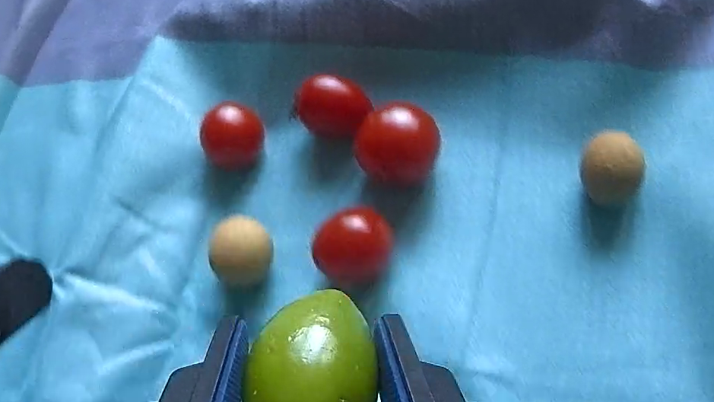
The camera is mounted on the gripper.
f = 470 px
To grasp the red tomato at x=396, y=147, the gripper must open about 3 cm.
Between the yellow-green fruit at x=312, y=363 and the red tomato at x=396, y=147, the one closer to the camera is the yellow-green fruit.
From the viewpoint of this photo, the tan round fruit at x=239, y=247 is 17 cm away.
